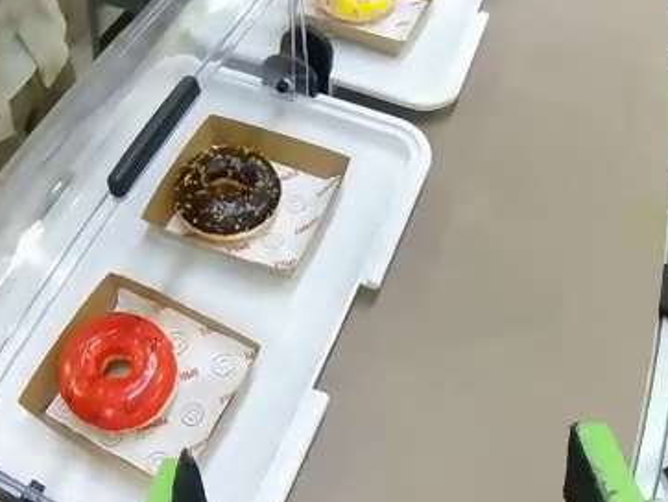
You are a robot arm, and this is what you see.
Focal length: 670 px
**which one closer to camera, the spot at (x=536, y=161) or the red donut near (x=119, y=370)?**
the red donut near (x=119, y=370)

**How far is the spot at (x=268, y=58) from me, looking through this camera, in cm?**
Around 61.5 centimeters.

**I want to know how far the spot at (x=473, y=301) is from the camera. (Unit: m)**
The depth is 0.556 meters.

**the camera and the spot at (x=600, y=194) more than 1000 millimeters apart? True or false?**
false

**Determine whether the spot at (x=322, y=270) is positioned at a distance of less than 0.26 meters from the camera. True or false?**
false

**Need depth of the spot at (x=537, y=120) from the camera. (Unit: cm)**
The camera is 67.2 centimeters from the spot at (x=537, y=120).

